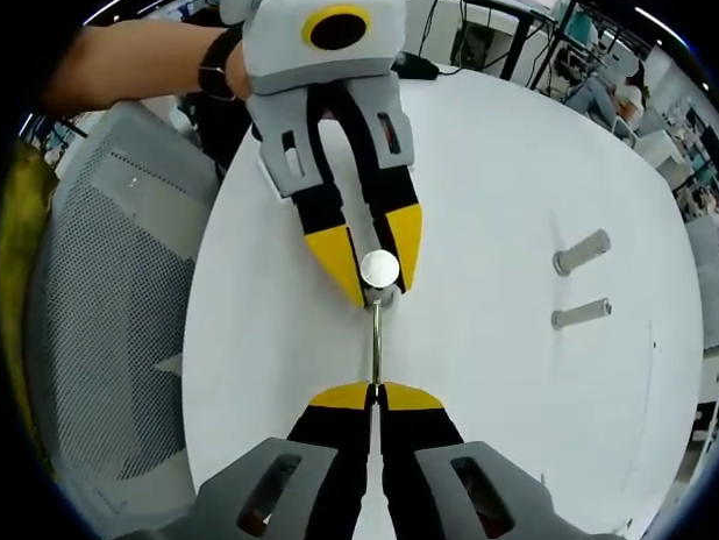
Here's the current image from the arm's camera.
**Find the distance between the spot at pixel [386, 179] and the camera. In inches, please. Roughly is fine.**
5 in

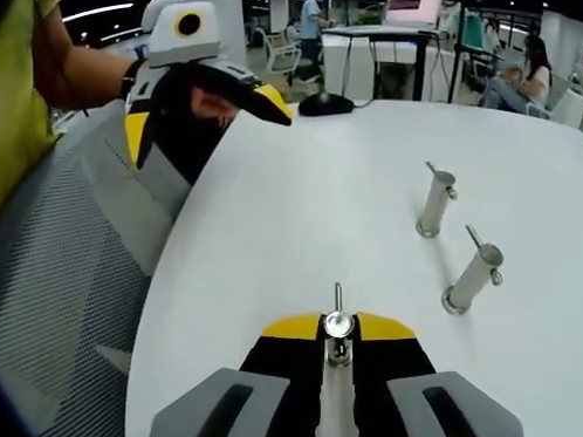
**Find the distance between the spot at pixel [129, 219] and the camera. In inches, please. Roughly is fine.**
10 in

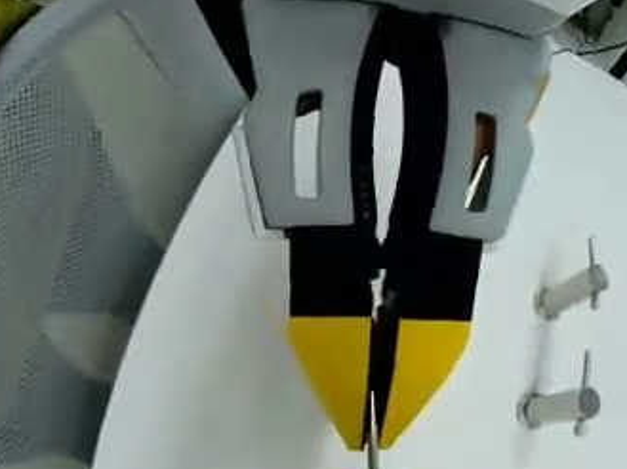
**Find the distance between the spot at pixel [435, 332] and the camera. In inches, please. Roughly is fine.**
4 in

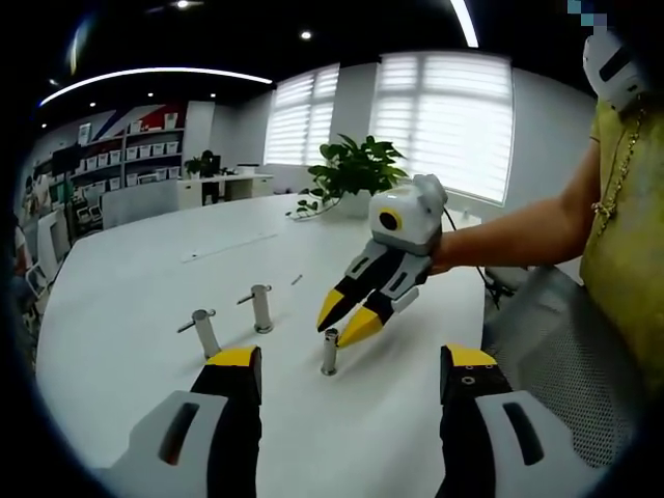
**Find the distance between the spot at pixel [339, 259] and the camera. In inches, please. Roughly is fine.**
20 in

